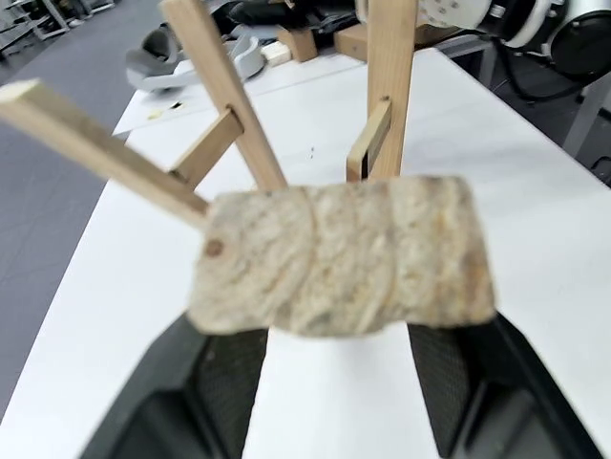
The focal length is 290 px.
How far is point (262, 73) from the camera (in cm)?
68.6
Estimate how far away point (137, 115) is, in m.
0.66
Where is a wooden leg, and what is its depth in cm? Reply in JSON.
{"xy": [391, 18], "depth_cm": 15.8}
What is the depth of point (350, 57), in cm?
62.6
